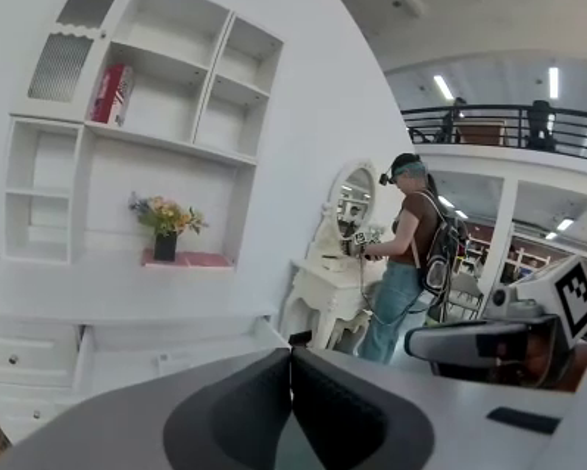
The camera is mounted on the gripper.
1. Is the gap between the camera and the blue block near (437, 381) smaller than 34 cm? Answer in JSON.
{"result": null}
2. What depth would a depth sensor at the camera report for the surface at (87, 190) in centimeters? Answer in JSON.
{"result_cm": 74.4}
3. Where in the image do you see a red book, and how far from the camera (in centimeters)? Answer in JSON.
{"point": [109, 92], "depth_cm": 60.4}
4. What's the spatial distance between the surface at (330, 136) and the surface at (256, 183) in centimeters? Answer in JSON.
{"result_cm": 78.9}
